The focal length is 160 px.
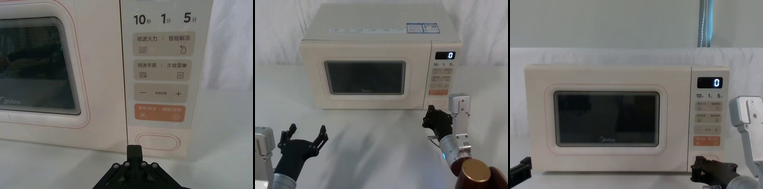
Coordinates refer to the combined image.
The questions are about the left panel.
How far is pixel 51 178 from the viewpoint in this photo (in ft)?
0.684

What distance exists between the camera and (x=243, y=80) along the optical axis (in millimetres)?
485

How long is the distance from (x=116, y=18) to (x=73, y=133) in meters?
0.168

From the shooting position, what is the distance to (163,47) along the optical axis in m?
0.151

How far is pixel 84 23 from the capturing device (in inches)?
6.11

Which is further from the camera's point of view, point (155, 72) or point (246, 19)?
point (246, 19)

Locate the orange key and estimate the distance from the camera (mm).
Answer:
(159, 112), 185 mm

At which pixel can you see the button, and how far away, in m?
[157, 141], 0.206 m

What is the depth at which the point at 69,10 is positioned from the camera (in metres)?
0.152

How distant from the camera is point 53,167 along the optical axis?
0.225 m

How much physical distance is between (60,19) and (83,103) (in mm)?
100

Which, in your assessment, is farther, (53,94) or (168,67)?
(53,94)

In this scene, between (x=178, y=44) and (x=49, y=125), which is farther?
(x=49, y=125)

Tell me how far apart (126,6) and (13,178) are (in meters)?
0.259

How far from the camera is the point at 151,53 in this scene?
15.6cm

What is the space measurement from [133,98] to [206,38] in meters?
0.095

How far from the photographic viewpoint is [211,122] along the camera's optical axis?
0.995 ft

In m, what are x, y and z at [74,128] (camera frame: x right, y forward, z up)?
(-0.074, 0.224, -0.049)

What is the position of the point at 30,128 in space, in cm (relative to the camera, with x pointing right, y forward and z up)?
(-14.9, 24.1, -5.2)
